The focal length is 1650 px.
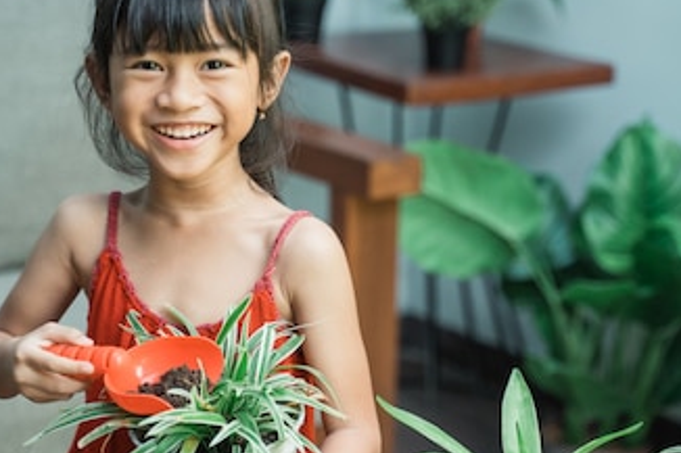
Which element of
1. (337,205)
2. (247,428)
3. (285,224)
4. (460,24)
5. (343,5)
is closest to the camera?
(247,428)

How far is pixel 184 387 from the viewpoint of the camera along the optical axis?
4.26 ft

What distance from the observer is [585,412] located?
3.20 m

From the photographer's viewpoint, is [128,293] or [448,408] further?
[448,408]

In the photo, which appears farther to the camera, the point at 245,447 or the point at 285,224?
the point at 285,224

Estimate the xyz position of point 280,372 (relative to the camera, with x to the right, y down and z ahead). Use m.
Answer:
(-0.05, 0.12, 1.38)

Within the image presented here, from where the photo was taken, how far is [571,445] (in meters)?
3.21

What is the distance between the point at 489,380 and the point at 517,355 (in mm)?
100

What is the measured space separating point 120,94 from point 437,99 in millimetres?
1960

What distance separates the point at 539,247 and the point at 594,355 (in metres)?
0.26

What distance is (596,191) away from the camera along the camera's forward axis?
10.4 feet

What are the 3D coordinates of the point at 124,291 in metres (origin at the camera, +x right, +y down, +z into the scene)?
(-0.21, 0.06, 1.57)

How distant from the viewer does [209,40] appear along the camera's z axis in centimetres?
146

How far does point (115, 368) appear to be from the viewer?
1321mm

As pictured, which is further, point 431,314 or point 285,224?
point 431,314

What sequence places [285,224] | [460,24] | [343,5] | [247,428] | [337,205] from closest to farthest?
[247,428] → [285,224] → [337,205] → [460,24] → [343,5]

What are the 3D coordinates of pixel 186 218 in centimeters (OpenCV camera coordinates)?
(-15, -1, 159)

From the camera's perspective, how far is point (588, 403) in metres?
3.19

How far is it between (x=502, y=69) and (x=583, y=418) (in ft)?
2.58

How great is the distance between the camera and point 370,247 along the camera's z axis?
2.94 m

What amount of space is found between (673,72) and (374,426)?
2225mm

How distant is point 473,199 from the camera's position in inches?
127

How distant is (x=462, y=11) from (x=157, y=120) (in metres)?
2.10
